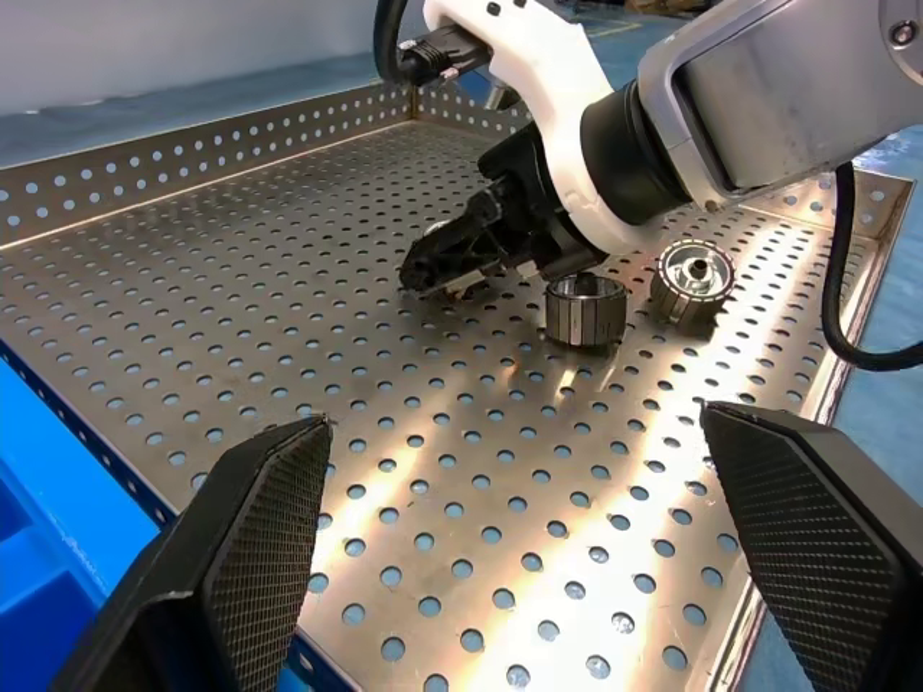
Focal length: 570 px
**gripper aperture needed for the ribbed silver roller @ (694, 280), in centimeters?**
3.7 cm

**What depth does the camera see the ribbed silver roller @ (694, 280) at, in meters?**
0.290 m

